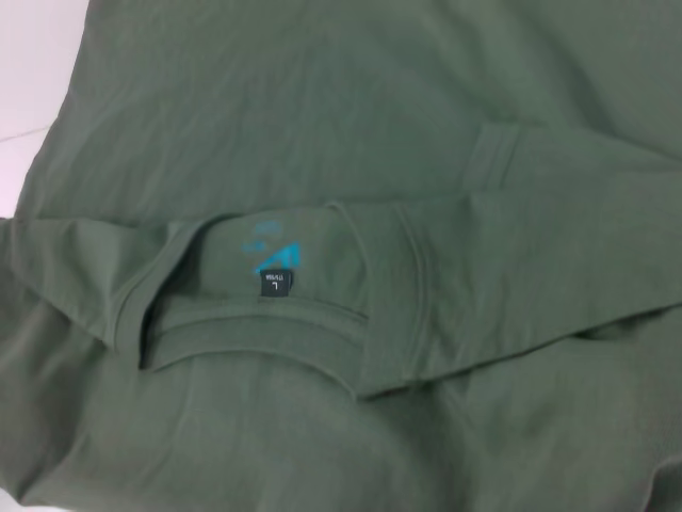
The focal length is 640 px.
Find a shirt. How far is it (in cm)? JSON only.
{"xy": [374, 106], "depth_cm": 34.6}
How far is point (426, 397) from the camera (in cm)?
25.4
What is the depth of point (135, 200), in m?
0.426
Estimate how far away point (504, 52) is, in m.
0.313
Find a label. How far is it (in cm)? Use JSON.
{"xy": [277, 283], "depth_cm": 32.4}
